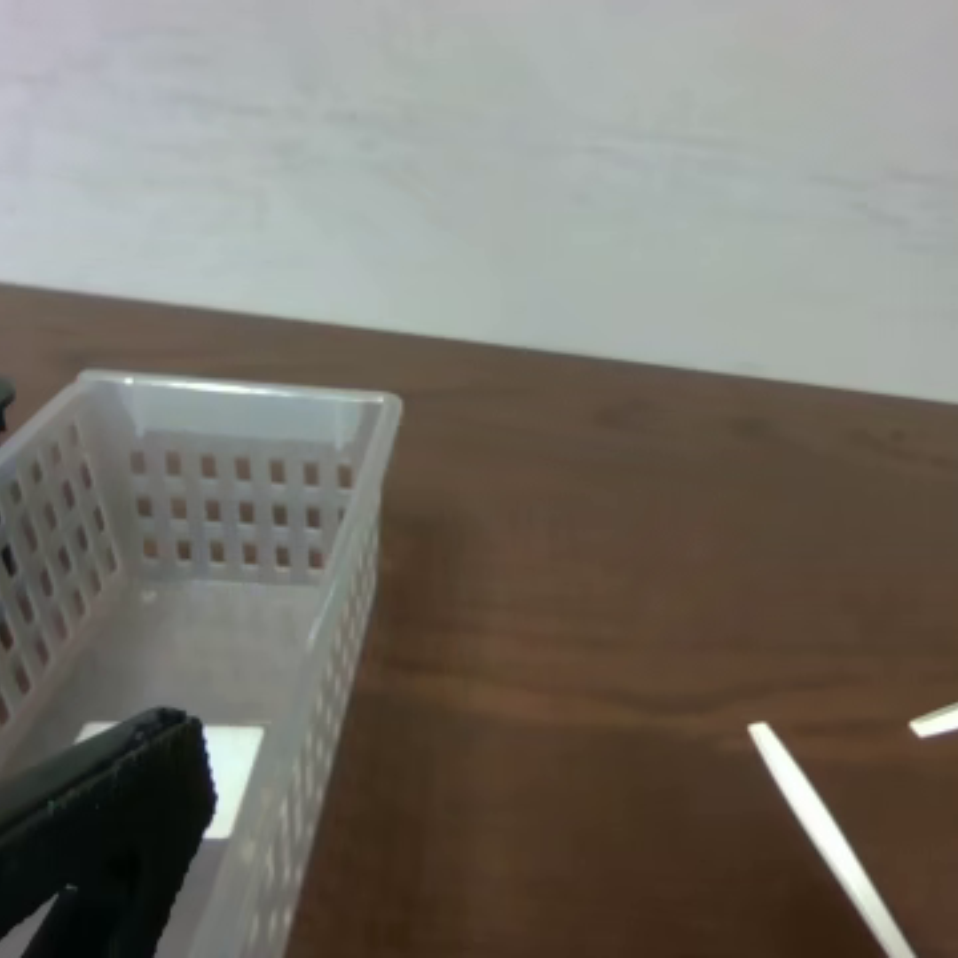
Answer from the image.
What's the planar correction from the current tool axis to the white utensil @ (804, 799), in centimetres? Right: 7.1 centimetres, then down: 16.4 centimetres.
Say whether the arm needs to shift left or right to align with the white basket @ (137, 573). Left.
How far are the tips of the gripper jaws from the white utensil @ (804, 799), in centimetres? About 24.2 centimetres.
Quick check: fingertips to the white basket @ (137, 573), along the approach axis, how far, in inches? About 9.5 inches.
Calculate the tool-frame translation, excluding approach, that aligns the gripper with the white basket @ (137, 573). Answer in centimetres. Left: 20.1 centimetres, then down: 11.9 centimetres.
